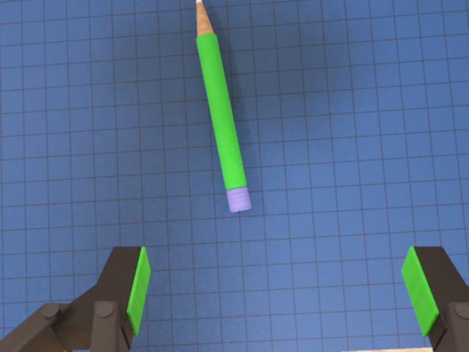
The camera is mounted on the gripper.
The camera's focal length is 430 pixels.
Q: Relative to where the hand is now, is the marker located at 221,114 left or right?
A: Left
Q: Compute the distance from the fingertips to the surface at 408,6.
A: Around 21.9 centimetres
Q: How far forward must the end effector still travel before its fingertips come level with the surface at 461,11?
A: Around 19.2 centimetres
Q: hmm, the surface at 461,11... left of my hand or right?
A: Right
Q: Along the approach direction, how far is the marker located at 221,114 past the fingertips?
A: Around 13.7 centimetres
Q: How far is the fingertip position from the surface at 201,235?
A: Around 13.6 centimetres
